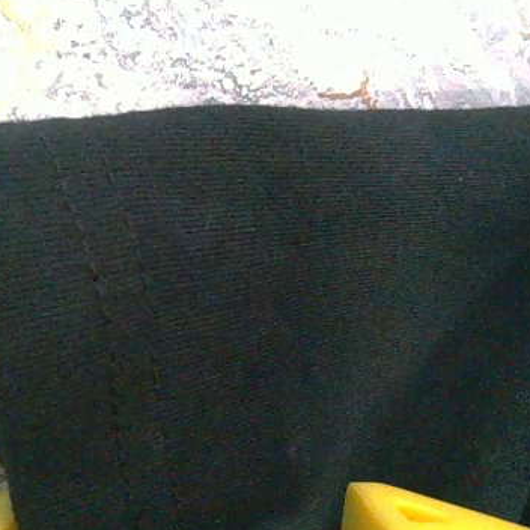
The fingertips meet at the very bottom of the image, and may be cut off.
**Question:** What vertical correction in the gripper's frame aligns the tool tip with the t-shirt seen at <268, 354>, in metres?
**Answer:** 0.021 meters up

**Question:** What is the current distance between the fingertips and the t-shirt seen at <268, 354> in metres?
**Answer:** approximately 0.028 meters

